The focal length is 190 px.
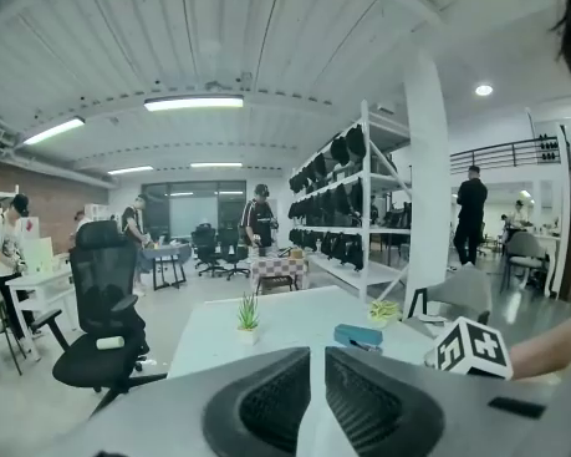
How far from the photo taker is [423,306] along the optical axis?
3.487 ft

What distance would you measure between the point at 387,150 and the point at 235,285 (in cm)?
310.3

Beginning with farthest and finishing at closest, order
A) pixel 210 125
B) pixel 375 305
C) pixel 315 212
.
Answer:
pixel 210 125 → pixel 315 212 → pixel 375 305

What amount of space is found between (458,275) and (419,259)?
12.87 inches

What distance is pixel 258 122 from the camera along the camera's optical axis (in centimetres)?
332.8

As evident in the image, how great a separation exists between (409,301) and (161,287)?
12.458 ft

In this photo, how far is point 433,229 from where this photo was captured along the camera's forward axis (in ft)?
3.893

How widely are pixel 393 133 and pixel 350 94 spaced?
1463mm

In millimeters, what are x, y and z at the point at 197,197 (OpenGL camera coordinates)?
(-2390, 866, -4983)

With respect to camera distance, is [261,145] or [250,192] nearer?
[261,145]

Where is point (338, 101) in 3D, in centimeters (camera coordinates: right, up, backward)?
(74.5, 195.3, -254.1)

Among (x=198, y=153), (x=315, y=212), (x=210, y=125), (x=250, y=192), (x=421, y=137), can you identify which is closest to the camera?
(x=421, y=137)

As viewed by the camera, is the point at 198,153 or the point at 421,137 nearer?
the point at 421,137

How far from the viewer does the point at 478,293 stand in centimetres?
76.2

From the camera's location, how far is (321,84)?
220.6cm

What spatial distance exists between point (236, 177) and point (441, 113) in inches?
184.83

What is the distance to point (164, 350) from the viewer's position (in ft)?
4.683

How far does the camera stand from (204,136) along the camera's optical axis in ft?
12.211

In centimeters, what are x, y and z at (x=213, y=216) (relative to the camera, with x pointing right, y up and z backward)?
(-194.3, 35.4, -502.7)

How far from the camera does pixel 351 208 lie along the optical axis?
1.511 meters

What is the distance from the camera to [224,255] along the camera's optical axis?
3.690 meters

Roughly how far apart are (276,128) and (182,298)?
3.450 metres
